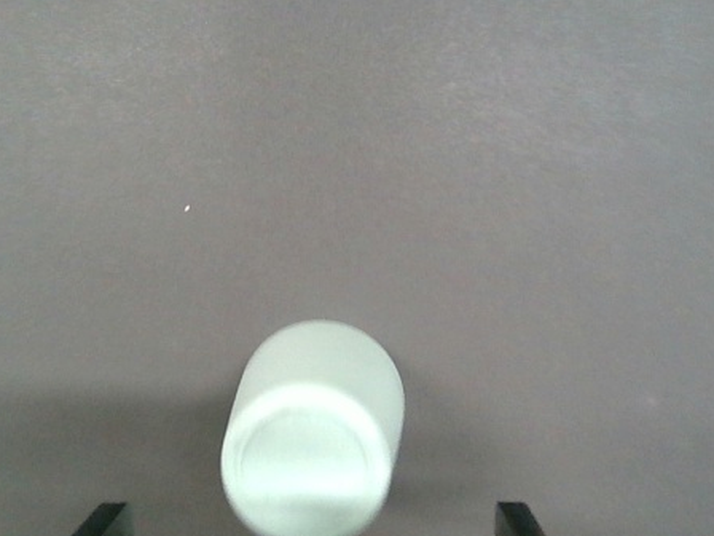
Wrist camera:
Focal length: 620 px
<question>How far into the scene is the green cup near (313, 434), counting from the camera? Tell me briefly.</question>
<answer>The camera is 0.192 meters from the green cup near (313, 434).</answer>
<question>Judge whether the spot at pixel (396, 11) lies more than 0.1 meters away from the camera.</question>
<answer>Yes.</answer>
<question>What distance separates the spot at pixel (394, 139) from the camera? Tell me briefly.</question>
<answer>The spot at pixel (394, 139) sits about 0.275 meters away.</answer>
